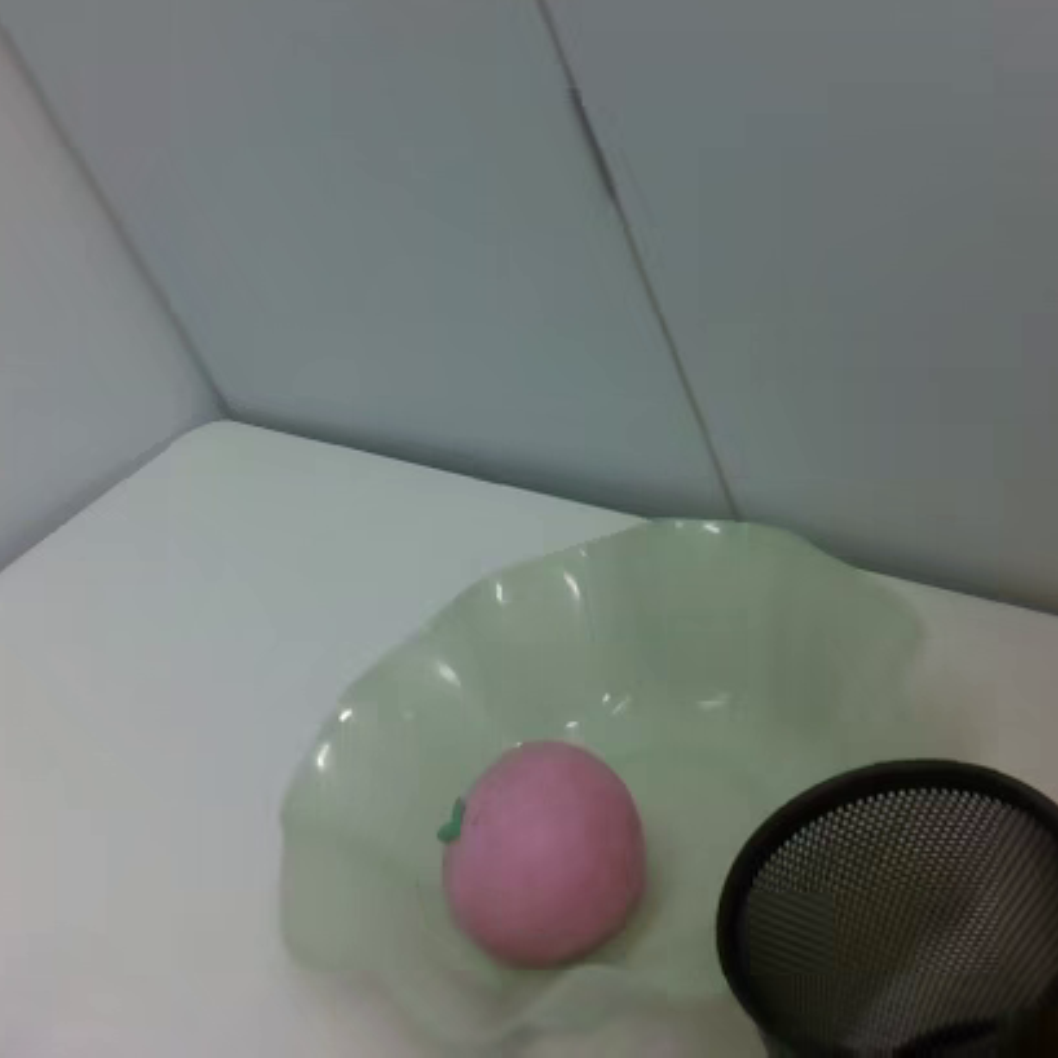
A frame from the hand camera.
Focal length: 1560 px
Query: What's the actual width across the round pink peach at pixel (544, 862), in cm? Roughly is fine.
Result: 6
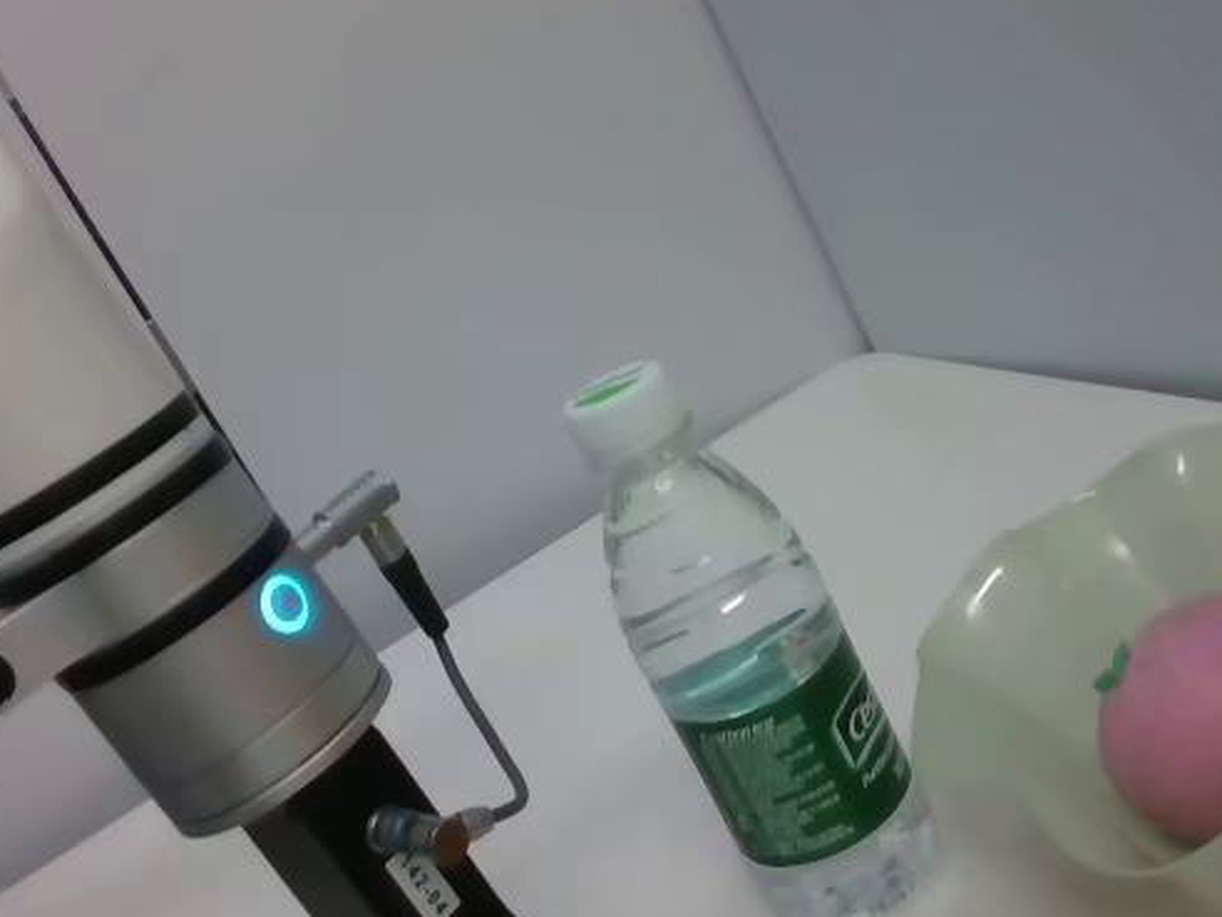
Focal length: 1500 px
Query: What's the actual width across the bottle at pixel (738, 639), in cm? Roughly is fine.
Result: 6
